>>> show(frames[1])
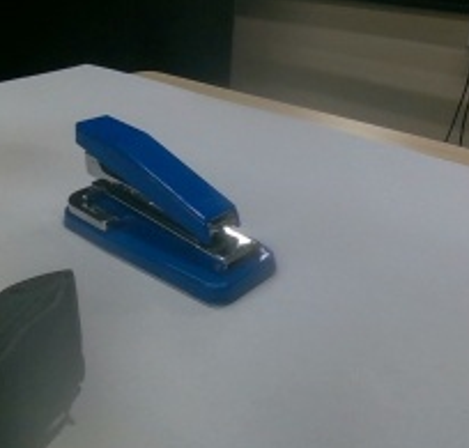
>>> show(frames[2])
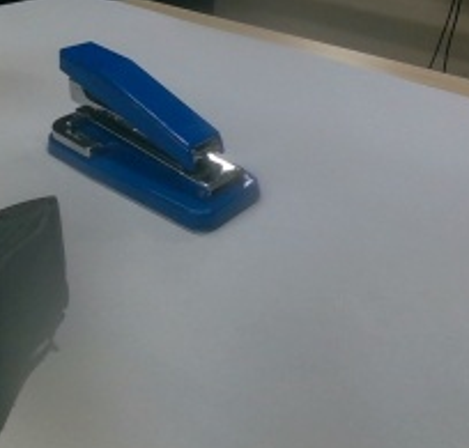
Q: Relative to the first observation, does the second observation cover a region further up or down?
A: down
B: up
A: A: down
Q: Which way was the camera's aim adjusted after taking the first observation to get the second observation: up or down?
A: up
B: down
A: B: down
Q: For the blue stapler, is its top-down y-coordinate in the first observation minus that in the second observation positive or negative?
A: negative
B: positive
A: B: positive
